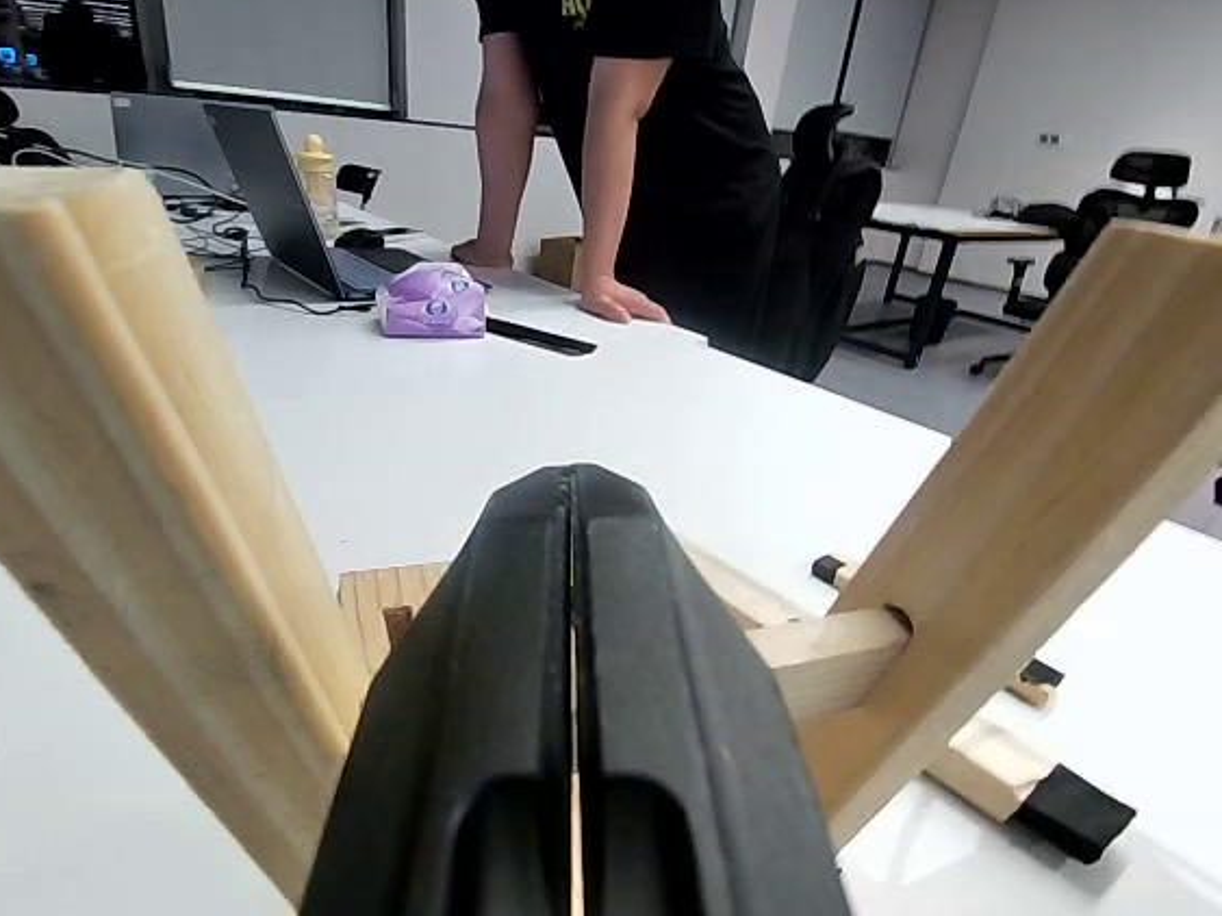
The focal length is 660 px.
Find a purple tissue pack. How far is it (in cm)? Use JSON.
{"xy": [433, 298], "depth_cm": 75.7}
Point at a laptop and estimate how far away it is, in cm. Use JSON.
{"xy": [283, 222], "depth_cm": 92.1}
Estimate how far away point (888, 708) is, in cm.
16.4
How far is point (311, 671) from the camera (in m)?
0.097
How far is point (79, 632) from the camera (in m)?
0.084
